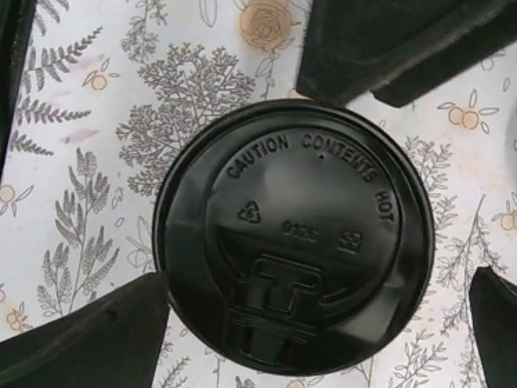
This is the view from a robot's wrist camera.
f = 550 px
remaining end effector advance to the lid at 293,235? ~19 mm
